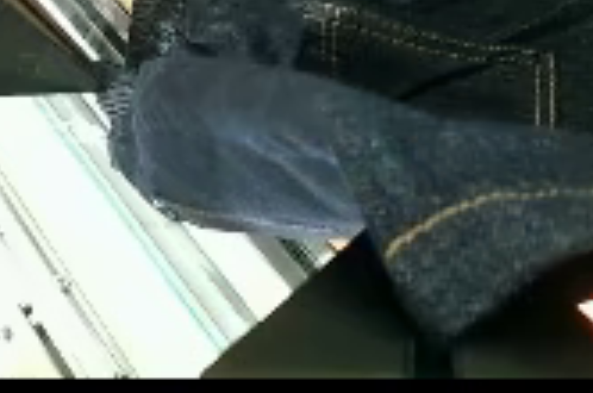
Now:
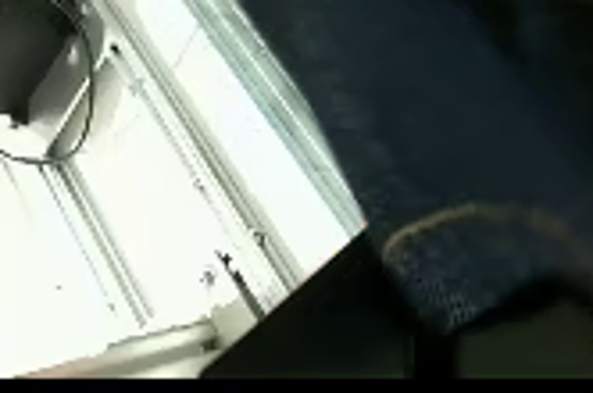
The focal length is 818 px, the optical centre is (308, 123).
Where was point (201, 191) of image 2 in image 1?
[1, 238]
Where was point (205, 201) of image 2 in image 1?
[4, 249]
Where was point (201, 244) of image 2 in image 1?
[1, 298]
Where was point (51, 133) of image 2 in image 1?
out of view
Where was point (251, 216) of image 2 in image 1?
[58, 262]
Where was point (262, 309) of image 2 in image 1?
[68, 365]
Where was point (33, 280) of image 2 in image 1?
out of view
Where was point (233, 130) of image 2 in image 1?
[37, 166]
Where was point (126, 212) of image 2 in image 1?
out of view
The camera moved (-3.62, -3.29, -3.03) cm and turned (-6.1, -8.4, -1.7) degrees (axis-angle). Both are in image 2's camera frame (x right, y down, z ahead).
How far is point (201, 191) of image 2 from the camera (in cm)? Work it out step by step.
Same point in image 1: (1, 238)
Lens distortion: small
Corrected for the turn = (1, 238) rotated by (6.1, 8.4, 1.7) degrees = (132, 140)
Parallax in x = 132 - 201 = -69 px
Pixels from centre = 132 - 308 = -176 px
Depth = (focal length * move right - pixels from centre * move ahead) / parallax = (818 * (-3.62) - (-176) * (-3.03)) / (-69) = (-2961.16 - 533.28) / (-69) = -3494.44 / (-69) = 50.6 cm
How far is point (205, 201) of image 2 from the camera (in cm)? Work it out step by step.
Same point in image 1: (4, 249)
Lens distortion: small
Corrected for the turn = (4, 249) rotated by (6.1, 8.4, 1.7) degrees = (135, 151)
Parallax in x = 135 - 205 = -70 px
Pixels from centre = 135 - 308 = -173 px
Depth = (focal length * move right - pixels from centre * move ahead) / parallax = (818 * (-3.62) - (-173) * (-3.03)) / (-70) = (-2961.16 - 524.19) / (-70) = -3485.35 / (-70) = 49.8 cm
